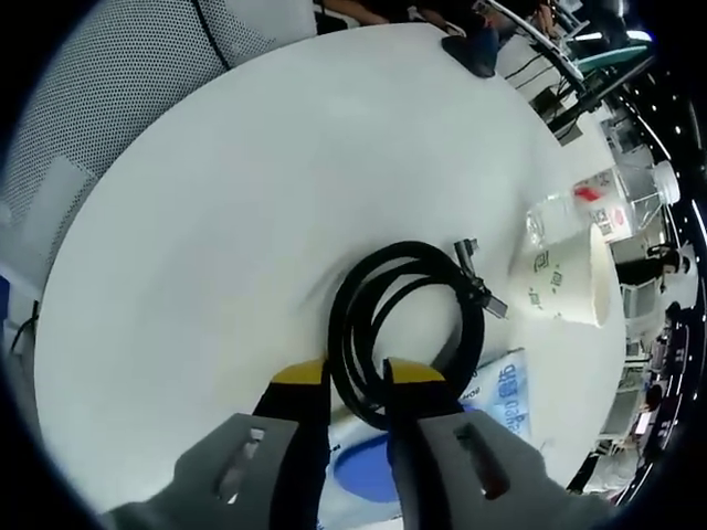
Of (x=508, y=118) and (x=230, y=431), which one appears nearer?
(x=230, y=431)

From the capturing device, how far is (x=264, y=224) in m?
0.129

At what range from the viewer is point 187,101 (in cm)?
12.4

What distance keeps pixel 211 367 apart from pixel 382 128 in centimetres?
20.4

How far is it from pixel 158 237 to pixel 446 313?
19.8 cm

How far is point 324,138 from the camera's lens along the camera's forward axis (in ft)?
0.487

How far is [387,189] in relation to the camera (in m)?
0.153

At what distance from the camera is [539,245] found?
18.7 cm

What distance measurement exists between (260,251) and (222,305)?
38 mm

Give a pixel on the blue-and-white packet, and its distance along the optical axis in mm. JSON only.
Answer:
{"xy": [503, 400], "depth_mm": 135}

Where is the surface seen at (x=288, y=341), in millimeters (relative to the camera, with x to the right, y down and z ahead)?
(-38, 45, 121)

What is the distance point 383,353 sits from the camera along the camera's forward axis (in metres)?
0.134

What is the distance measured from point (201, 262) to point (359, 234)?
0.098 metres

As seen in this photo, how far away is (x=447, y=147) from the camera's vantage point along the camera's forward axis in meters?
0.178

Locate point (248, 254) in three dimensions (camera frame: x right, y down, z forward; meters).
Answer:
(-0.062, -0.003, 0.123)

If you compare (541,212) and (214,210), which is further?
(541,212)

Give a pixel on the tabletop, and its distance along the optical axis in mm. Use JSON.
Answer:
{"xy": [221, 221], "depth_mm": 122}

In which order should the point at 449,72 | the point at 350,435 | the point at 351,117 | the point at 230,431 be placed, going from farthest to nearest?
1. the point at 449,72
2. the point at 351,117
3. the point at 350,435
4. the point at 230,431

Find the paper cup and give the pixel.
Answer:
(566, 282)

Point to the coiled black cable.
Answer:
(407,320)

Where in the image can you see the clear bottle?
(580, 210)

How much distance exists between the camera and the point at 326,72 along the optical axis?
6.38 inches
